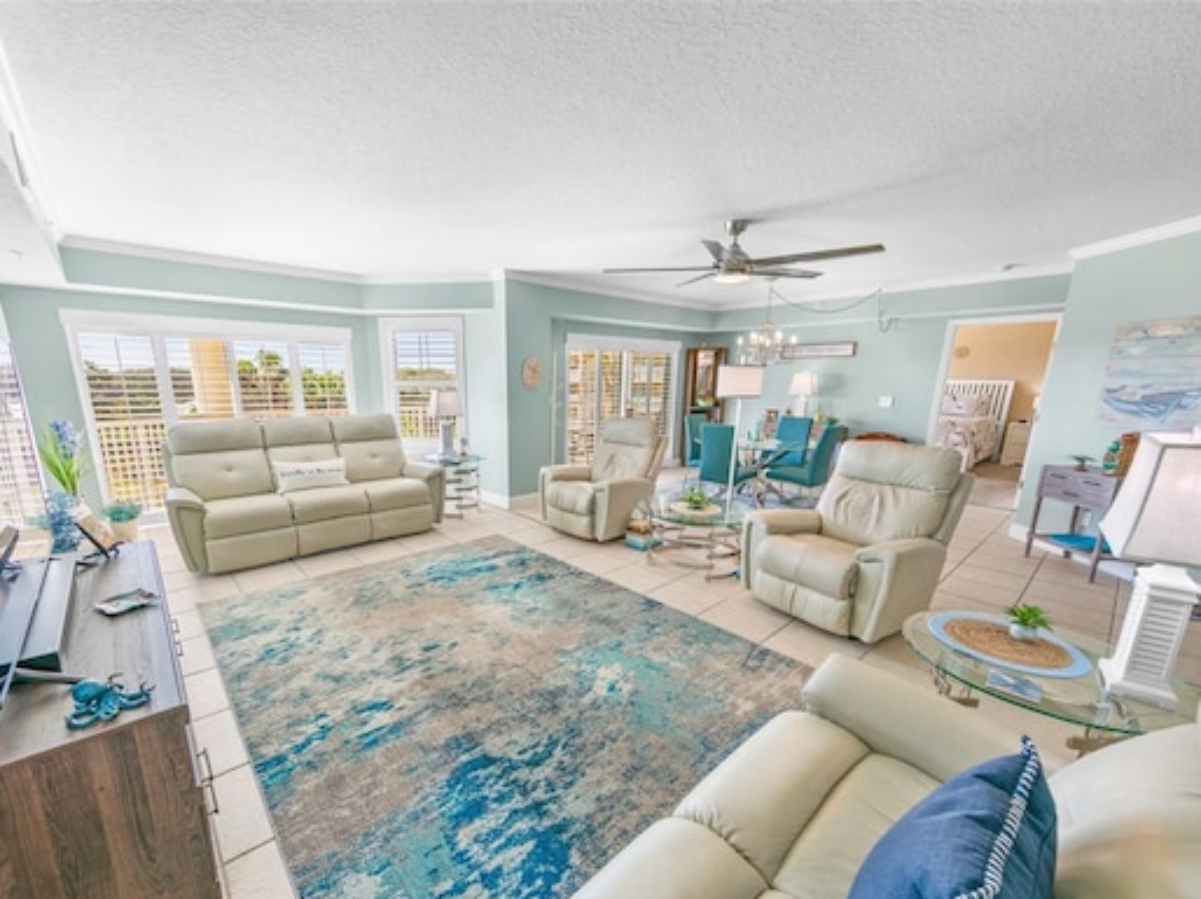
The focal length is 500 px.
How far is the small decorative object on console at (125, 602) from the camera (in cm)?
176.6
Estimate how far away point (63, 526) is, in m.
2.279
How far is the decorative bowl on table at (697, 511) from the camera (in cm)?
361.3
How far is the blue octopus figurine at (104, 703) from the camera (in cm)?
121.0
